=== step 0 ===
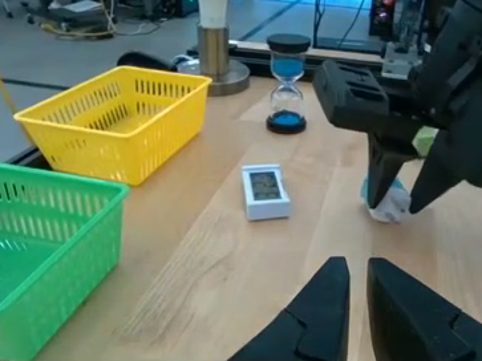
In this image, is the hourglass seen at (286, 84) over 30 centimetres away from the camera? yes
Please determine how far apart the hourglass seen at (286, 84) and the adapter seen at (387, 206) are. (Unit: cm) 20.5 centimetres
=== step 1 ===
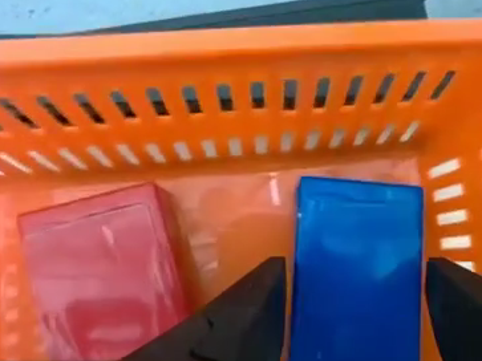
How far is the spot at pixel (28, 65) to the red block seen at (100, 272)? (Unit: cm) 5.6 centimetres
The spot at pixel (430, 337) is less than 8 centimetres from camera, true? no
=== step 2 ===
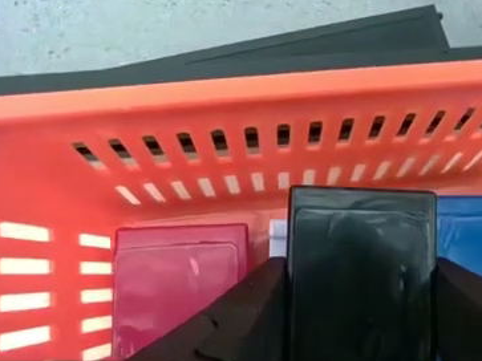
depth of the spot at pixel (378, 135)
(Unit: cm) 9.5 centimetres
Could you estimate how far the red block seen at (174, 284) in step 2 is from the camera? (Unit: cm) 11.4 centimetres
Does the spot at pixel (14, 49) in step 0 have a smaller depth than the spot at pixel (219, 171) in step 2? no
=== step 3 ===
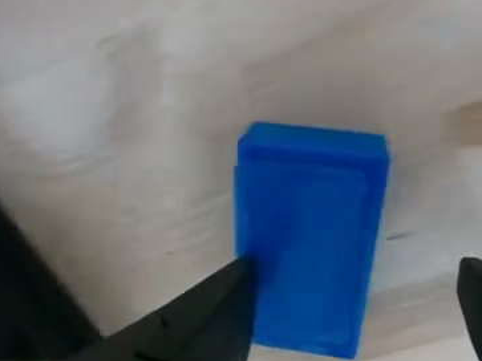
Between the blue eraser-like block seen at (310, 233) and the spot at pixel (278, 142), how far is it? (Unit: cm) 2.3 centimetres
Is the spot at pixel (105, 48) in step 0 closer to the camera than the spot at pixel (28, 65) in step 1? no
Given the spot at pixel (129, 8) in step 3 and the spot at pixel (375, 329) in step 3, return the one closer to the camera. the spot at pixel (129, 8) in step 3
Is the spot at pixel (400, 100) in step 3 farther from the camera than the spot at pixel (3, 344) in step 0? no
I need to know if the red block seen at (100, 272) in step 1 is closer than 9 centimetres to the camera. no
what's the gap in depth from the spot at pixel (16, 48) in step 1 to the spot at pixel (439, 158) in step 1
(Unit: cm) 3.7 centimetres
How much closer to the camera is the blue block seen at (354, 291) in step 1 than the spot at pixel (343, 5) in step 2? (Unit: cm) 99.6 centimetres
